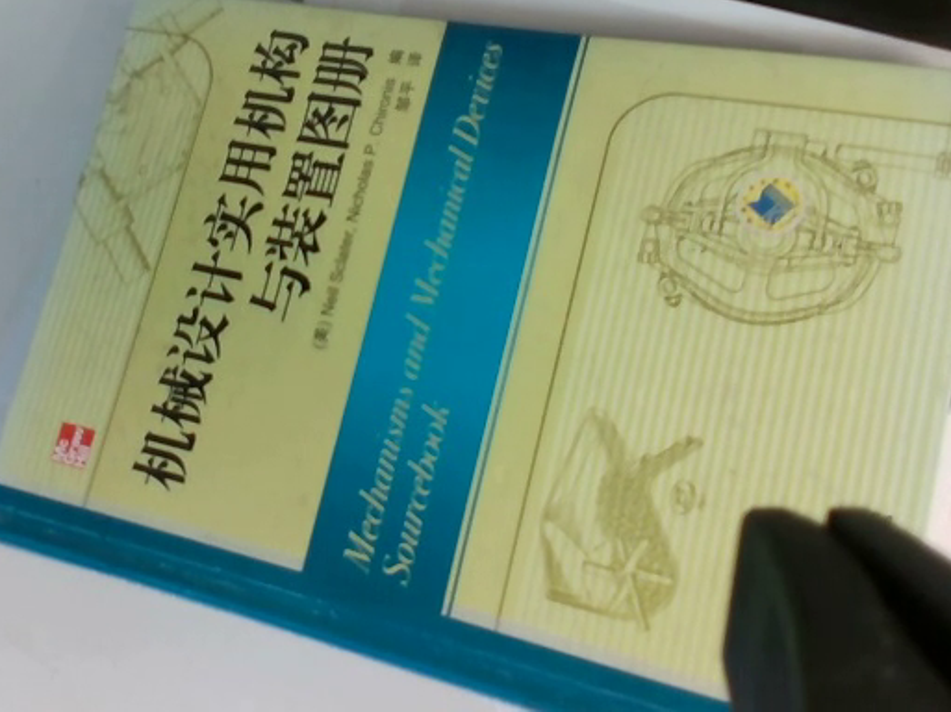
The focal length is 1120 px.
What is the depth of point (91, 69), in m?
0.461
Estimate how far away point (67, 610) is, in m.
0.408
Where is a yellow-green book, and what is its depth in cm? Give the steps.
Position in the image: (392, 325)
Opposite edges: (41, 317), (947, 409)
Apparent size = sqrt((947 - 41)^2 + (409 - 317)^2) = 911 px
Physical size: about 26.6 cm
Depth = focal length * physical size / apparent size = 1120 * 26.6 / 911 = 32.7 cm
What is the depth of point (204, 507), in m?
0.337
